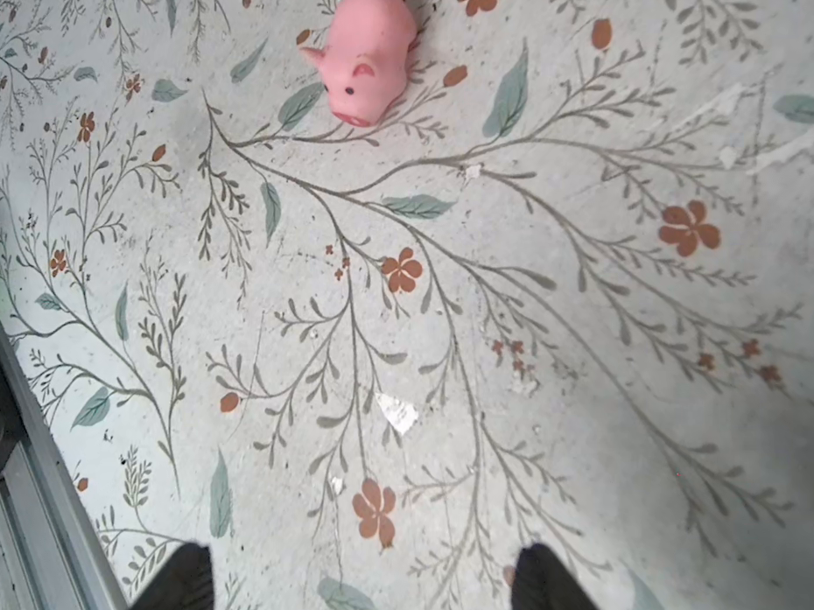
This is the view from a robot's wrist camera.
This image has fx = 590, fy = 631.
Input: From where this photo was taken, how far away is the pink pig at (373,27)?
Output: about 20.4 centimeters
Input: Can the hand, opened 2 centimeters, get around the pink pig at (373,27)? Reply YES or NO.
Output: NO
